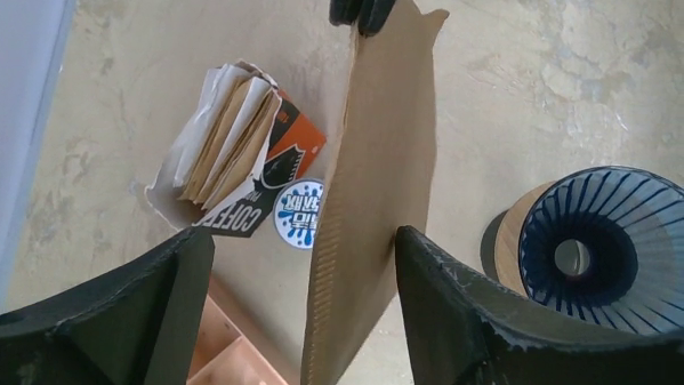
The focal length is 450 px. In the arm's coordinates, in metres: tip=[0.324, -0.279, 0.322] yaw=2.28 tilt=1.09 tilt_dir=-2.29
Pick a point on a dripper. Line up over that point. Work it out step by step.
Dripper: at (605, 249)
Going straight down, the gripper lands at: (391, 260)
Gap right in the picture ≈ 0.149 m
Gap up in the picture ≈ 0.003 m
Picture right, in the arm's axes = (cos(yaw), sin(yaw)) = (cos(2.28), sin(2.28)) = (-0.651, 0.759)
Picture up, in the arm's axes = (-sin(yaw), cos(yaw)) = (-0.759, -0.651)
Move = gap right × picture right + gap up × picture up = 0.149 × (-0.651, 0.759) + 0.003 × (-0.759, -0.651) = (-0.099, 0.111) m
New position = tip + move = (0.324, -0.279) + (-0.099, 0.111) = (0.225, -0.168) m
Distance to move = √((-0.099)² + 0.111²) = 0.149 m
Lined up before the move (within 0.02 m)? 0.149 ≥ 0.02, so no
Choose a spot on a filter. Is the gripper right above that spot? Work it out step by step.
Filter: at (375, 171)
Going straight down, the gripper lands at: (391, 260)
Gap right in the picture ≈ 0.029 m, after correcting for the viewing angle (in raw pixels, the point is left of the landing spot)
Gap up in the picture ≈ 0.016 m
Picture right, in the arm's axes = (cos(yaw), sin(yaw)) = (cos(2.28), sin(2.28)) = (-0.651, 0.759)
Picture up, in the arm's axes = (-sin(yaw), cos(yaw)) = (-0.759, -0.651)
Move = gap right × picture right + gap up × picture up = 0.029 × (-0.651, 0.759) + 0.016 × (-0.759, -0.651) = (-0.031, 0.012) m
New position = tip + move = (0.324, -0.279) + (-0.031, 0.012) = (0.293, -0.267) m
Distance to move = √((-0.031)² + 0.012²) = 0.033 m
Lined up (within 0.02 m)? 0.033 ≥ 0.02, so no
